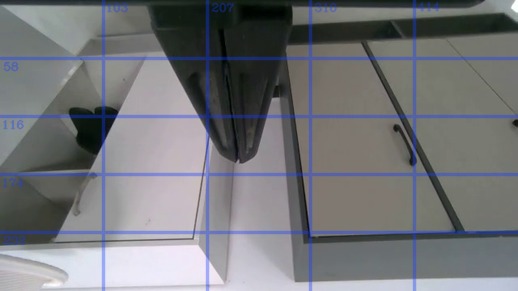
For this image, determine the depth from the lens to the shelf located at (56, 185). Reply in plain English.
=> 734 millimetres.
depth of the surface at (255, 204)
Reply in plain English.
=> It's about 835 millimetres away.
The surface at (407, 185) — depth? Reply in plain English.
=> It's 524 millimetres away.
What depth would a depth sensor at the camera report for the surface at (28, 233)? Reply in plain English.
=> It's about 734 millimetres away.
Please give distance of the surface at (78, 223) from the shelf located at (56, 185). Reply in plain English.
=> Just about 296 millimetres.
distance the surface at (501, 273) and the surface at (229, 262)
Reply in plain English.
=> Close to 664 millimetres.
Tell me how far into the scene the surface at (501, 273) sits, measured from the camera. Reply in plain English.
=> I'd say 615 millimetres.
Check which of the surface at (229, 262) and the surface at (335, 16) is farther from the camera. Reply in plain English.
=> The surface at (335, 16) is further away.
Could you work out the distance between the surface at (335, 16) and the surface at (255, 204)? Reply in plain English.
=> My estimate is 736 millimetres.
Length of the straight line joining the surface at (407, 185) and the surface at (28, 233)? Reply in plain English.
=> They're about 980 millimetres apart.
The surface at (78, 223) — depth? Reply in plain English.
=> Roughly 525 millimetres from the viewpoint.
